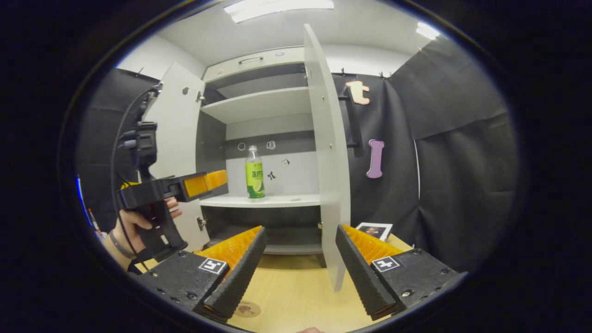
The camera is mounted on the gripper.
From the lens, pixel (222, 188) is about 0.710 m away.
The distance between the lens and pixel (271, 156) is 0.748 m.
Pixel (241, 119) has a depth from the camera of 0.721 m.
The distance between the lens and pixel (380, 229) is 0.528 m.
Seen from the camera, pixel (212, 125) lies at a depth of 0.610 m.
